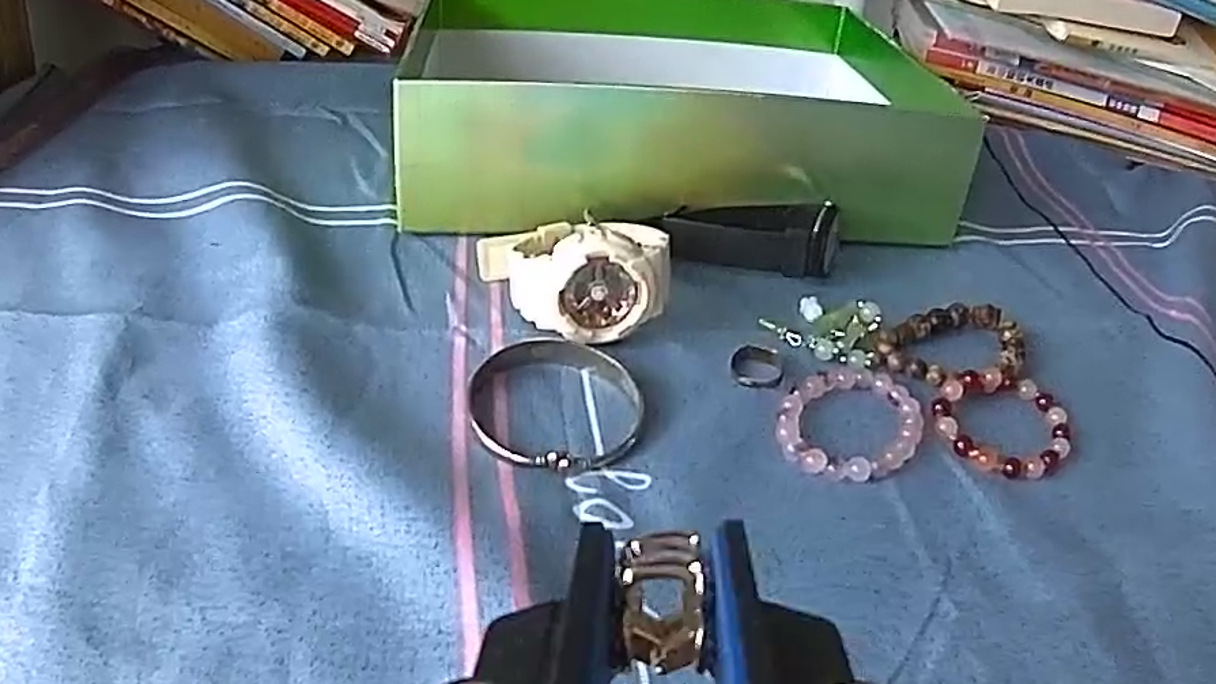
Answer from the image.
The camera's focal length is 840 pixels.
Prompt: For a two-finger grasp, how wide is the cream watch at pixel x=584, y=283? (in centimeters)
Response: roughly 5.9 centimeters

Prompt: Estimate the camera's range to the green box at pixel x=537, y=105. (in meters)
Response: I'd estimate 0.333 meters.

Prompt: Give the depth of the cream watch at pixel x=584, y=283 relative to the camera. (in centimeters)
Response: About 30.2 centimeters from the camera.

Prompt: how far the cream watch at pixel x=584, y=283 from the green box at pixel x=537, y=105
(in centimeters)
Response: Straight line: 8.5 centimeters.

